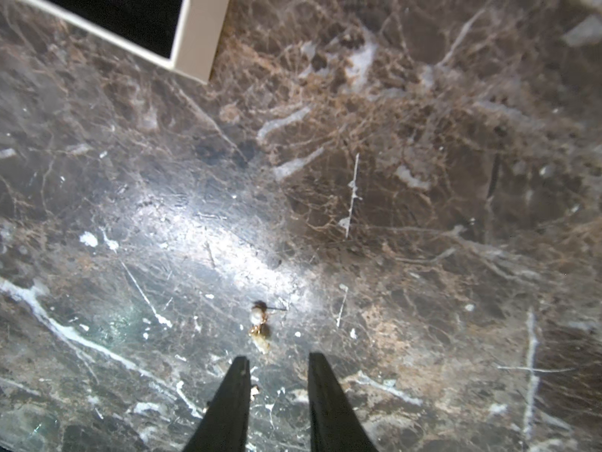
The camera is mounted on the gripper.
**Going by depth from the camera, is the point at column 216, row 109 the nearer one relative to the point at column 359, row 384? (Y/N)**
Y

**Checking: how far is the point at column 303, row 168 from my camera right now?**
11.0 cm

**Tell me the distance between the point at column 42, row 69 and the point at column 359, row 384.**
21.1 cm

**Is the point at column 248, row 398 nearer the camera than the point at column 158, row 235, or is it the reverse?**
the point at column 248, row 398

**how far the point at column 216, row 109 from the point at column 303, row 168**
4.3 cm

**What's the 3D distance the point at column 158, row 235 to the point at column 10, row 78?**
8.7 cm

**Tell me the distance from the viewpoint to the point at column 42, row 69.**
9.7 cm

